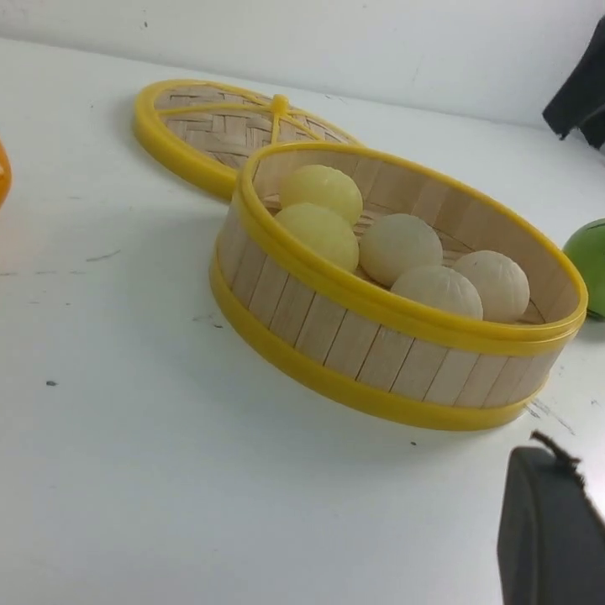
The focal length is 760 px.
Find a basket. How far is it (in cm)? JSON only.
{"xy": [423, 366], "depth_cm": 37.8}
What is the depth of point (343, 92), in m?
0.91
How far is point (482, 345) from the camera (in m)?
0.38
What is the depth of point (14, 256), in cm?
40.5
